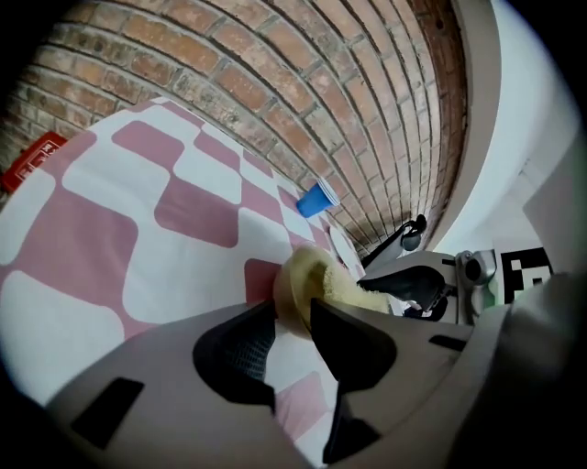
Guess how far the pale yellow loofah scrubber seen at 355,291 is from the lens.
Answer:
That's 13.5 cm.
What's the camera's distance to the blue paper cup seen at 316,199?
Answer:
That's 29.6 cm.
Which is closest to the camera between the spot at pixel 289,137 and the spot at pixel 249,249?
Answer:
Going with the spot at pixel 249,249.
